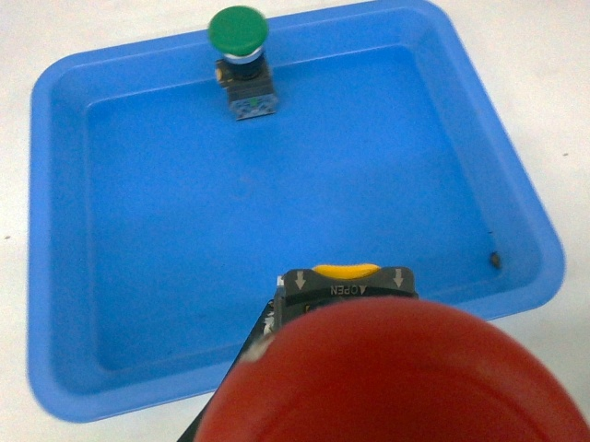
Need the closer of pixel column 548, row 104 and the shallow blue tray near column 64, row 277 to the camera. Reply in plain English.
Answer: The shallow blue tray near column 64, row 277 sits closer.
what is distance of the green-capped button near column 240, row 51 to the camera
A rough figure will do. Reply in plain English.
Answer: Its depth is about 9 in.
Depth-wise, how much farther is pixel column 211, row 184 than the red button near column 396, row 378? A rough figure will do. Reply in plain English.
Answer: 8 in.
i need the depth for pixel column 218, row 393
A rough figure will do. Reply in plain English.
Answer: Maybe 3 in.
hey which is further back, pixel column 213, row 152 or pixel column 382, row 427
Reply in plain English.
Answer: Pixel column 213, row 152, I'd say.
